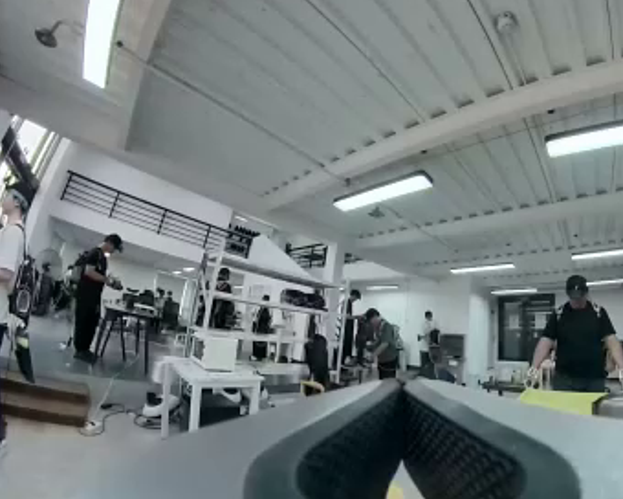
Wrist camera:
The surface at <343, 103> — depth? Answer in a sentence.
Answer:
The camera is 7 ft from the surface at <343, 103>.
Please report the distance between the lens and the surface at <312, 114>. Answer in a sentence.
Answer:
It's roughly 7 ft from the lens.
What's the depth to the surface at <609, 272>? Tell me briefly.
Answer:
Approximately 11 ft.
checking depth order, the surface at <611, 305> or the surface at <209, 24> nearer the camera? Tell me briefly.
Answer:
The surface at <209, 24>, it seems.
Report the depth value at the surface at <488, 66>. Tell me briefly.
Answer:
Maybe 4 ft.
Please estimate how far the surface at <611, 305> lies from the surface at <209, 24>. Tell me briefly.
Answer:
Just about 24 ft.
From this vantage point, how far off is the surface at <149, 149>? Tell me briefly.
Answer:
Depth: 11 ft.
